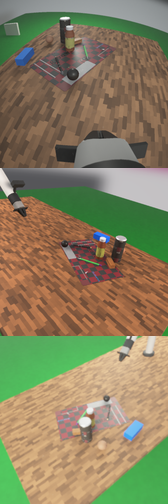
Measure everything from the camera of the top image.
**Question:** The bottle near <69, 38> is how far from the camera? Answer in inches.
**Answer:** Maybe 18.4 in.

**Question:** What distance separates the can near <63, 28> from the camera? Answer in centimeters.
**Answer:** About 49.9 cm.

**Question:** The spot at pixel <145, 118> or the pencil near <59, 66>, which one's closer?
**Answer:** The spot at pixel <145, 118> is closer.

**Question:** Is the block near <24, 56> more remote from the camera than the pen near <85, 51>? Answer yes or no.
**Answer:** No

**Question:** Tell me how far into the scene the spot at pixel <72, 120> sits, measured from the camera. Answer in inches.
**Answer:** Its depth is about 11.2 in.

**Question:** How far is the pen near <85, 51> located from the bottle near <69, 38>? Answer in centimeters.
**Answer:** I'd say 9.0 cm.

